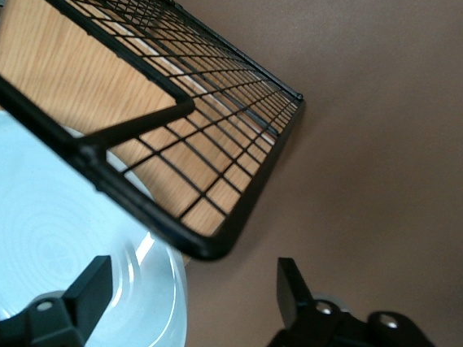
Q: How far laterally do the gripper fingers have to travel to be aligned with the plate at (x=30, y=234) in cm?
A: 10.5 cm to the left
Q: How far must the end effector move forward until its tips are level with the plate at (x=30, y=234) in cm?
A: around 3.0 cm
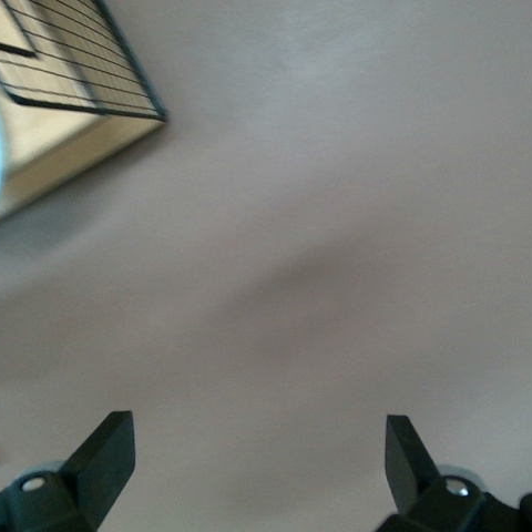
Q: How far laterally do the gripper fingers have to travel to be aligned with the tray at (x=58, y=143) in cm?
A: 15.3 cm to the left
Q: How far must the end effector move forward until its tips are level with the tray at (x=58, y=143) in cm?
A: around 15.5 cm
